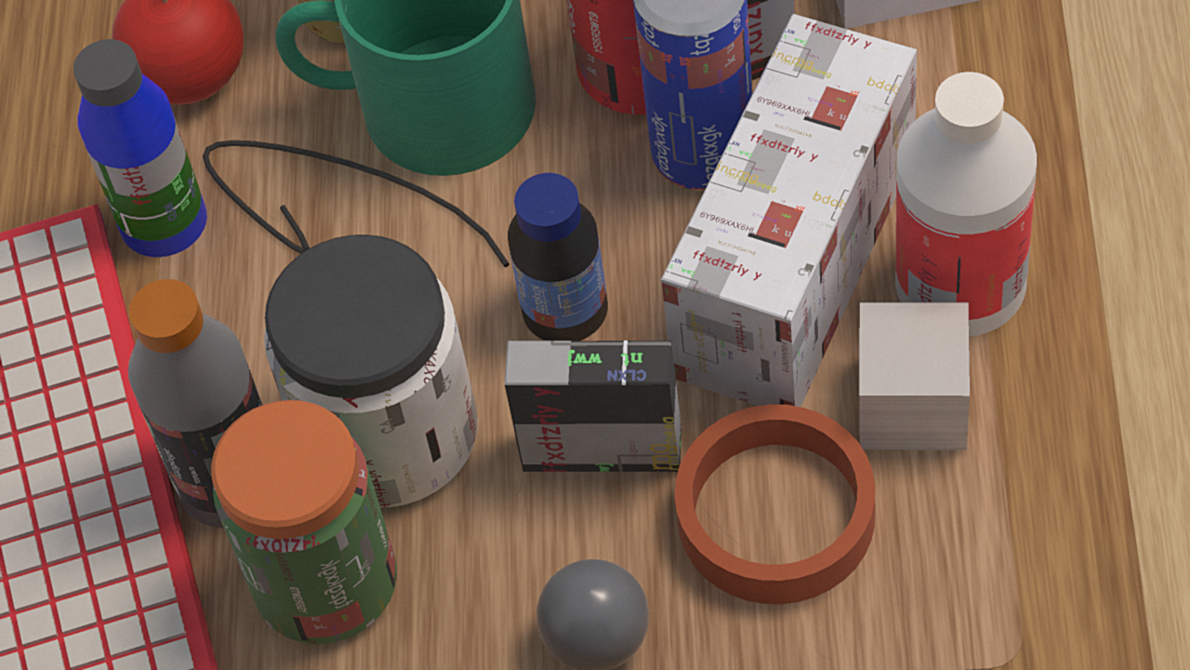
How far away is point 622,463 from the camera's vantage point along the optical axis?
133.9cm

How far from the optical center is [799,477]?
1.337 meters

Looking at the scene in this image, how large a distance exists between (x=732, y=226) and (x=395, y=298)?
0.525 feet

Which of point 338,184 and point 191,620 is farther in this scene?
point 338,184

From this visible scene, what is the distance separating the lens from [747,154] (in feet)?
4.358

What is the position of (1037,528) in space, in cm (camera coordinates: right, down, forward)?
(20.5, 8.9, 131.3)

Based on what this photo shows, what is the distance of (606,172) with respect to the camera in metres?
1.439

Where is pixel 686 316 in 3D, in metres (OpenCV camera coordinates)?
(0.042, -0.008, 1.315)

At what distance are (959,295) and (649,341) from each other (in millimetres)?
158

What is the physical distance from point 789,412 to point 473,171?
0.744 ft

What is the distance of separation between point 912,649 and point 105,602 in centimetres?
37.1

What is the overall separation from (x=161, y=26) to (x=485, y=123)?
17.3cm

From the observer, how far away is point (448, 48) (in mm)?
1484

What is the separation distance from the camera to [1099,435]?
1.336 m

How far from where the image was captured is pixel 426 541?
4.381ft

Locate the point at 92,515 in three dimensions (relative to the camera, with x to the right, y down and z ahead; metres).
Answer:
(-0.237, 0.085, 1.342)

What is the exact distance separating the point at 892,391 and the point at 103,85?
394mm

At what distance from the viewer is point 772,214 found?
1309 millimetres

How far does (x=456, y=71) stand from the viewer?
137.6 centimetres
